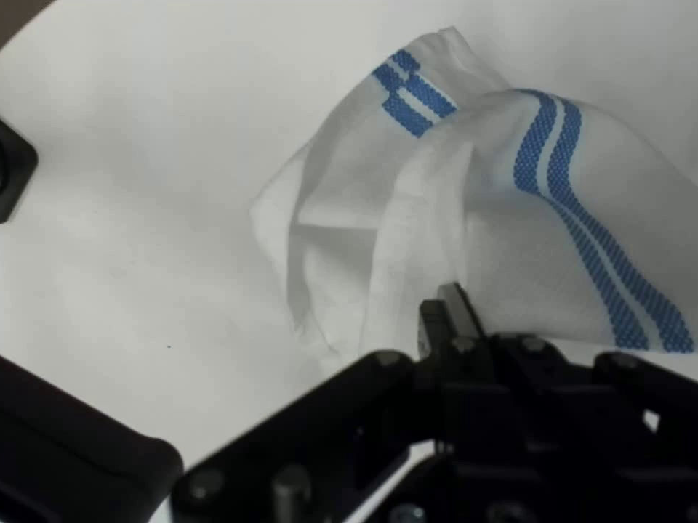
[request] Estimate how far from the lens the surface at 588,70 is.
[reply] 0.33 m
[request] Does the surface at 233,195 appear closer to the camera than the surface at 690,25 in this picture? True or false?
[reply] false
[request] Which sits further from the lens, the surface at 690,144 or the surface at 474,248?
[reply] the surface at 690,144
